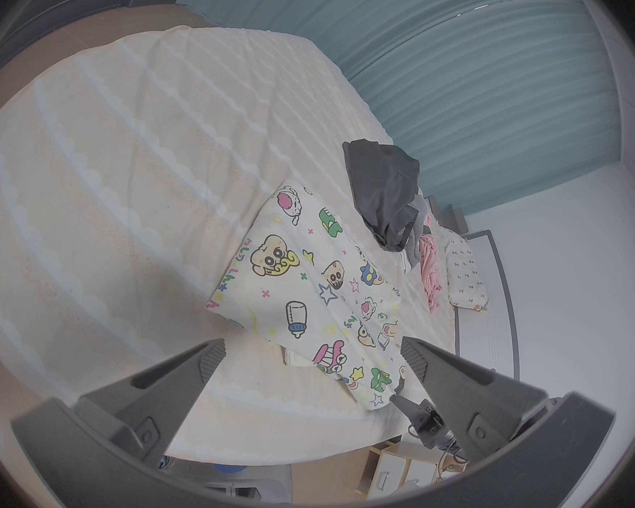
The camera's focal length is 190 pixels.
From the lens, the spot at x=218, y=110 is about 21.3 cm away.
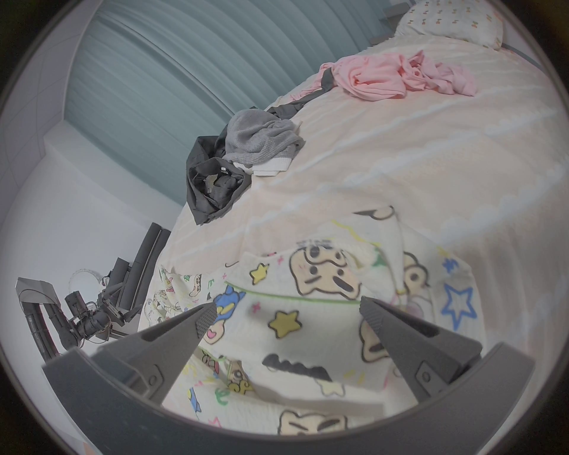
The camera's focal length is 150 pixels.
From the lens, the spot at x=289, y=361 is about 7.5 cm away.
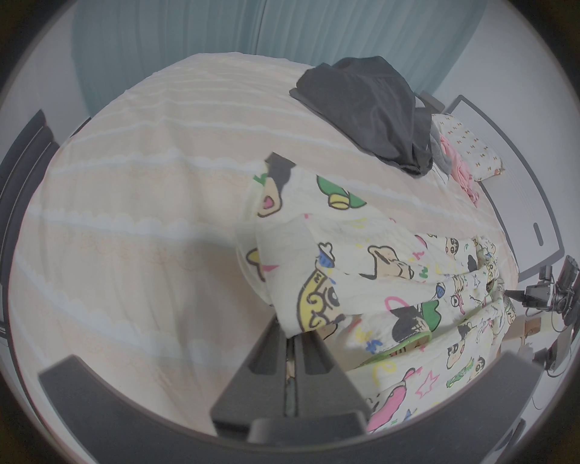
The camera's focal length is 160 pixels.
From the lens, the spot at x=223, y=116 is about 17.7 cm away.
